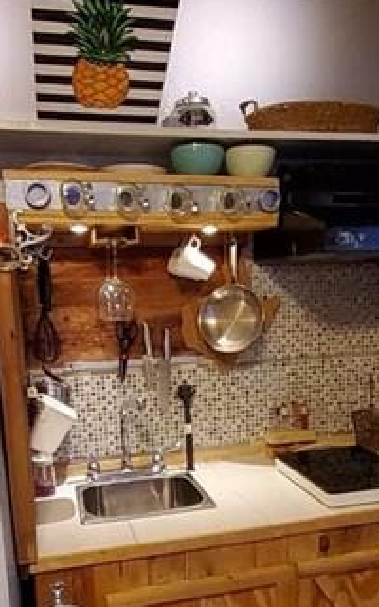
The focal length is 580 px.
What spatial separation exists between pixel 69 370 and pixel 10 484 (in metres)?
0.65

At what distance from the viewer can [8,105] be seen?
6.08ft

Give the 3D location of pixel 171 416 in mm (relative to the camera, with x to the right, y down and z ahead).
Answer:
(-63, 407, 1978)

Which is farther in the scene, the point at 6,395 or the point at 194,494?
the point at 194,494

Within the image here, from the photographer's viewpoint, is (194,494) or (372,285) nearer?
(194,494)

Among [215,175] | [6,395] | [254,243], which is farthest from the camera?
[254,243]

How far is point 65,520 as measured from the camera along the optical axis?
1.50 m

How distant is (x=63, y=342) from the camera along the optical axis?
1.89m

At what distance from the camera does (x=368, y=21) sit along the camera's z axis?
7.12 ft

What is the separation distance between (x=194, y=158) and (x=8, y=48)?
66cm

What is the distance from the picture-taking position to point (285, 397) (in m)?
2.10

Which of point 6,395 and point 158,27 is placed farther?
point 158,27

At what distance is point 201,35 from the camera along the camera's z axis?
197 cm

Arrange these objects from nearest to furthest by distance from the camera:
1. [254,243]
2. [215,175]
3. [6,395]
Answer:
1. [6,395]
2. [215,175]
3. [254,243]

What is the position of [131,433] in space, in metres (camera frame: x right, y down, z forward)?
(-0.20, 0.46, 1.94)

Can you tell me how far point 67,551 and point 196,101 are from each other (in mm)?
1284

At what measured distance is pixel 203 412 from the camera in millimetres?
2012

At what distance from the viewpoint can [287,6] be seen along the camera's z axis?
2058 millimetres

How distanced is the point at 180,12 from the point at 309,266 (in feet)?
2.98

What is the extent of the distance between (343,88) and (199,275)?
90 centimetres

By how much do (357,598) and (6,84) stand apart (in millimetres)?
1806

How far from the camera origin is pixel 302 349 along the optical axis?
2.12m

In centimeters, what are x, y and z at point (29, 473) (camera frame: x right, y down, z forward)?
(-37, 40, 129)
